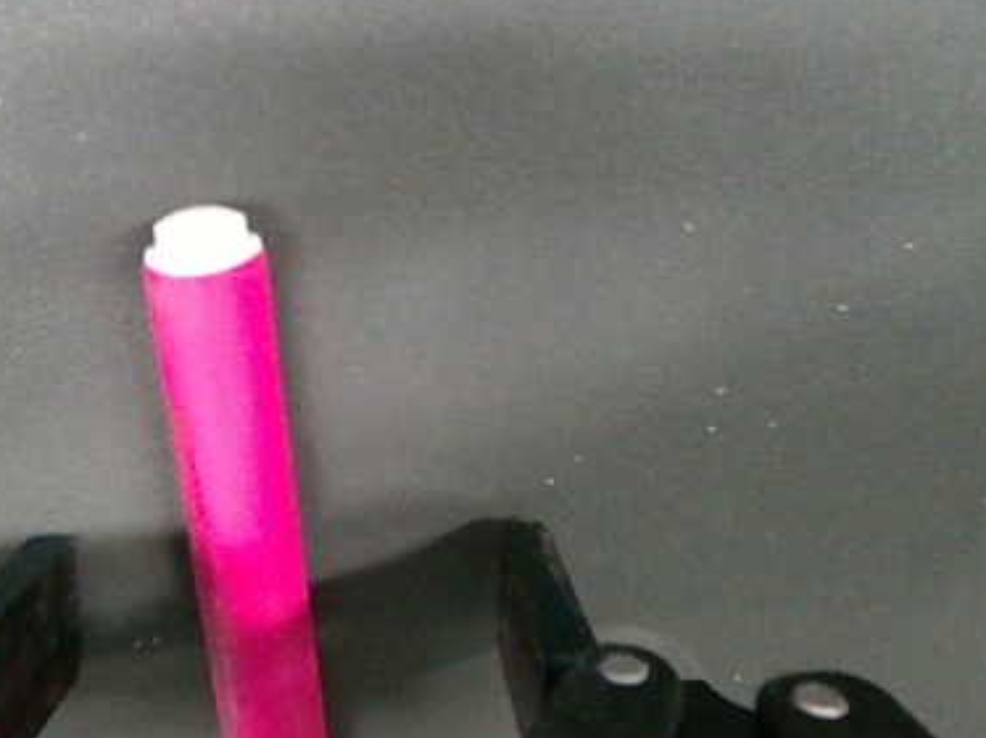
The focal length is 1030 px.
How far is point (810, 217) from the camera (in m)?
0.142
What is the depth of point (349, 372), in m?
0.142
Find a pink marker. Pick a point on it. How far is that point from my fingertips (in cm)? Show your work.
Where the fingertips would meet: pixel (286, 613), depth ≈ 16.4 cm
Pink marker: pixel (204, 262), depth ≈ 12.6 cm
Forward = object depth − fingertip depth = 12.6 − 16.4 = -3.8 cm
Right of the fingertips ≈ -0.8 cm
Down from the fingertips ≈ -5.8 cm
Total distance = √(forward² + right² + down²) = √((-3.8)² + (-0.8)² + (-5.8)²) = 7.0 cm
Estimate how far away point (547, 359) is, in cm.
14.4
